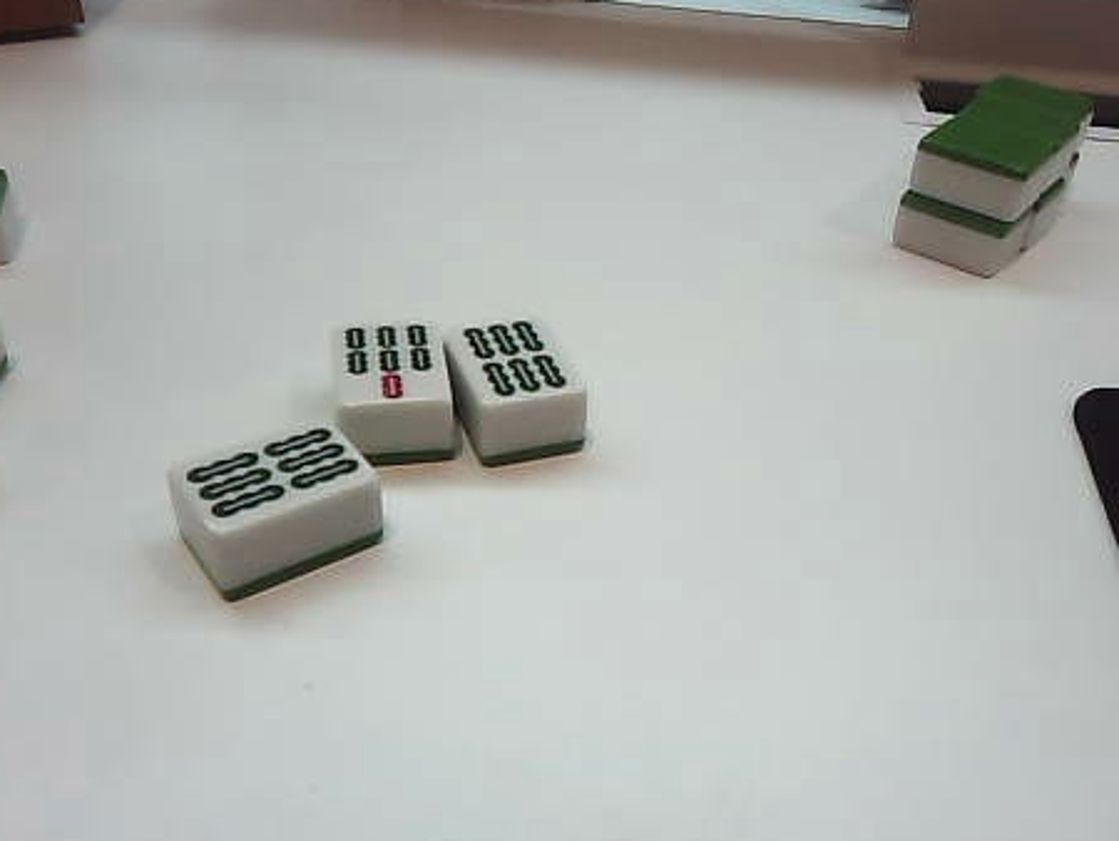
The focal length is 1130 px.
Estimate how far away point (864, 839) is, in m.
0.24
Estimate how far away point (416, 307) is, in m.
0.39
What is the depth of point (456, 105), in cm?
54.4
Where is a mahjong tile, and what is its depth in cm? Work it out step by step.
Pixel: (272, 508)
Opposite edges: (184, 541), (369, 467)
Apparent span = sqrt((369 - 184)^2 + (541 - 467)^2) = 199 px
Actual span ≈ 4.7 cm
Distance = focal length * actual span / apparent span = 1130 * 4.7 / 199 = 26.7 cm
